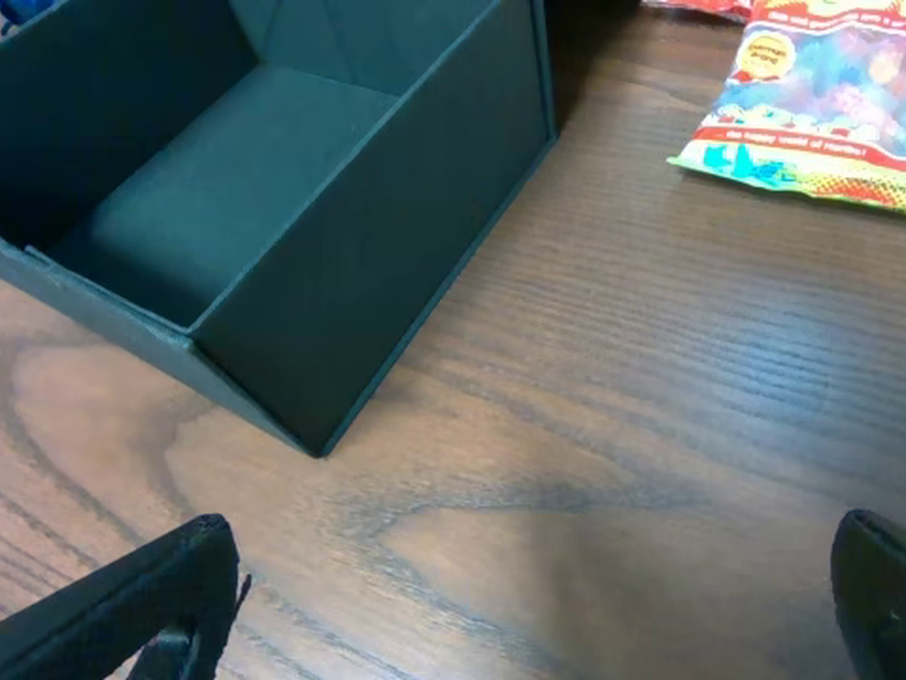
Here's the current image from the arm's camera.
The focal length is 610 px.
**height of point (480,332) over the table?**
around 0.0 centimetres

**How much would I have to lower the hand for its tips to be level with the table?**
around 9.8 centimetres

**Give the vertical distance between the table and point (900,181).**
around 1.8 centimetres

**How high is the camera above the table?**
around 19.6 centimetres

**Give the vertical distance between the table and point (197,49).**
around 3.1 centimetres

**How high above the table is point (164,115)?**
around 1.5 centimetres

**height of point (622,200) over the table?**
around 0.0 centimetres

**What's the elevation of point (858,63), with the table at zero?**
around 2.2 centimetres

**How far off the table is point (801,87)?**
around 1.9 centimetres

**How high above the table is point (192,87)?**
around 1.7 centimetres

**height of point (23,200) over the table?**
around 2.7 centimetres

